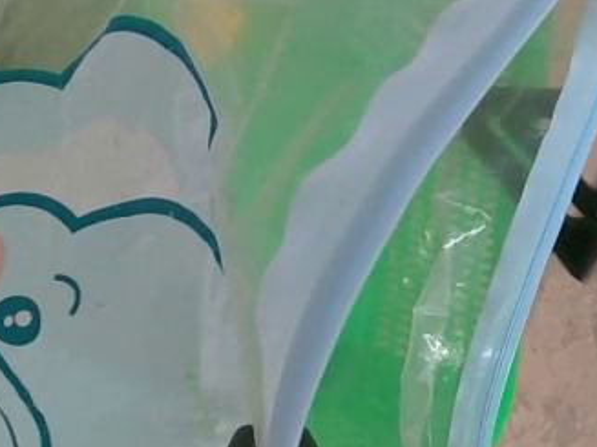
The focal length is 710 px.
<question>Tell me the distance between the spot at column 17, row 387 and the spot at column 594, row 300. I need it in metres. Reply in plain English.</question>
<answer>The distance of the spot at column 17, row 387 from the spot at column 594, row 300 is about 0.633 m.</answer>
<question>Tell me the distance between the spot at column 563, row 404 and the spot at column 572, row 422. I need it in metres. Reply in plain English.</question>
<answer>The distance of the spot at column 563, row 404 from the spot at column 572, row 422 is about 0.025 m.</answer>
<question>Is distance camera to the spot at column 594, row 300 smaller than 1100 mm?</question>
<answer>yep</answer>
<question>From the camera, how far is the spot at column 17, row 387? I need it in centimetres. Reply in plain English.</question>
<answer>The camera is separated from the spot at column 17, row 387 by 14.2 cm.</answer>
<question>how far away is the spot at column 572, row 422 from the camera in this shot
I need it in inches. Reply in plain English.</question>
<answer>The distance from the camera to the spot at column 572, row 422 is 25.8 in.</answer>
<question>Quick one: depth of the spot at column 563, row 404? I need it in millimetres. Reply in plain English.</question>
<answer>The estimated depth of the spot at column 563, row 404 from the camera is 646 mm.</answer>
